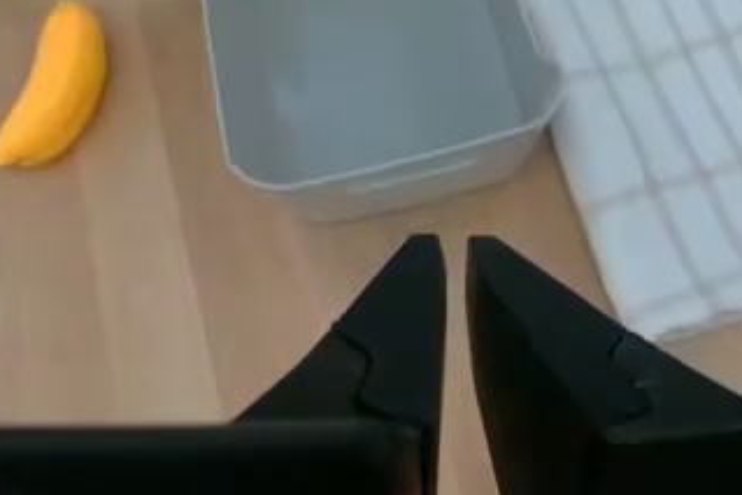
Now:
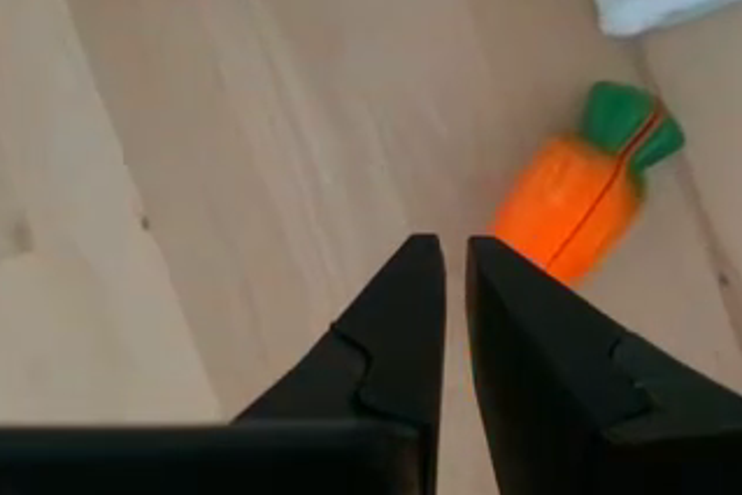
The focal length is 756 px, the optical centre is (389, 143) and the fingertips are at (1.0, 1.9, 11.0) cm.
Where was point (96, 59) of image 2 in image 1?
[211, 329]
